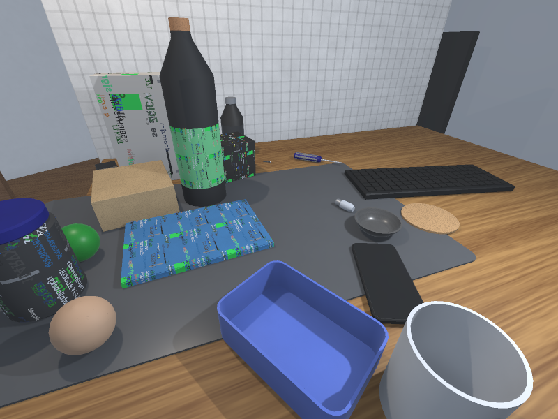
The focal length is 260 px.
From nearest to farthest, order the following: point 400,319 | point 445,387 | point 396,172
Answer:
1. point 445,387
2. point 400,319
3. point 396,172

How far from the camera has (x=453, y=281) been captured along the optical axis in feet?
1.234

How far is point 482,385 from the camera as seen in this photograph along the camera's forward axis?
223mm

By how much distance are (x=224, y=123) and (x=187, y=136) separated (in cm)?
25.7

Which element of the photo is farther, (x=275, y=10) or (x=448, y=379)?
(x=275, y=10)

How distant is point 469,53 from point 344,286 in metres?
2.669

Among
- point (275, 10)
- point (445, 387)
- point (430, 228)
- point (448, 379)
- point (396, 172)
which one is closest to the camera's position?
point (445, 387)

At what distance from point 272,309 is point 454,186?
0.510 metres

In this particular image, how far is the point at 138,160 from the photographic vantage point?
59.2 cm

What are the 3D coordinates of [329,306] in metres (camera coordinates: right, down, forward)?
(0.059, 0.112, 0.305)

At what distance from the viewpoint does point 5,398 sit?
0.244 meters

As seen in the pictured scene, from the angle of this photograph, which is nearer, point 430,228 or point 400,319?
point 400,319

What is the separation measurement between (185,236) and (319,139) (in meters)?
0.644

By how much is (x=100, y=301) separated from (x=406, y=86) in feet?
3.763

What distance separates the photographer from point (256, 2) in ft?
2.311

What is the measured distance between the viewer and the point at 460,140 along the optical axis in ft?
3.079

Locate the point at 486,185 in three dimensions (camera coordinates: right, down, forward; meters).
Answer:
(0.473, -0.055, 0.601)

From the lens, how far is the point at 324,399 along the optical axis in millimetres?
244

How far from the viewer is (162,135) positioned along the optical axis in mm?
579

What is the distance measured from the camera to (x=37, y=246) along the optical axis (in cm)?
27.8

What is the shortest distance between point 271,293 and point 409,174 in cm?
48.0

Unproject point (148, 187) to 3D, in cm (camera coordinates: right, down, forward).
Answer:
(-23.2, -3.9, 47.2)
